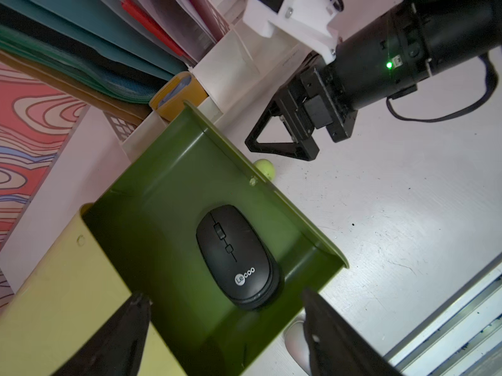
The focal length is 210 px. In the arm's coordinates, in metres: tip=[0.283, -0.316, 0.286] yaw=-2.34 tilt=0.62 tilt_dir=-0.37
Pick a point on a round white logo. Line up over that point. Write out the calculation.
Round white logo: at (239, 278)
Going straight down, the gripper lands at: (252, 255)
Error right in the picture ≈ -0.012 m
Error up in the picture ≈ -0.019 m
Picture right, in the arm's axes = (cos(yaw), sin(yaw)) = (cos(-2.34), sin(-2.34)) = (-0.696, -0.718)
Picture up, in the arm's axes = (-sin(yaw), cos(yaw)) = (0.718, -0.696)
Move = error right × picture right + error up × picture up = -0.012 × (-0.696, -0.718) + (-0.019) × (0.718, -0.696) = (-0.005, 0.022) m
New position = tip + move = (0.283, -0.316) + (-0.005, 0.022) = (0.278, -0.294) m
Length of the move = √((-0.005)² + 0.022²) = 0.023 m
Already lined up (within 0.02 m)? 0.023 ≥ 0.02, so no
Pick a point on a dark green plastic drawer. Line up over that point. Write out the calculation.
Dark green plastic drawer: at (191, 174)
Going straight down, the gripper lands at: (252, 255)
Error right in the picture ≈ -0.074 m
Error up in the picture ≈ 0.078 m
Picture right, in the arm's axes = (cos(yaw), sin(yaw)) = (cos(-2.34), sin(-2.34)) = (-0.696, -0.718)
Picture up, in the arm's axes = (-sin(yaw), cos(yaw)) = (0.718, -0.696)
Move = error right × picture right + error up × picture up = -0.074 × (-0.696, -0.718) + 0.078 × (0.718, -0.696) = (0.108, -0.001) m
New position = tip + move = (0.283, -0.316) + (0.108, -0.001) = (0.391, -0.317) m
Length of the move = √(0.108² + (-0.001)²) = 0.108 m
Already lined up (within 0.02 m)? 0.108 ≥ 0.02, so no
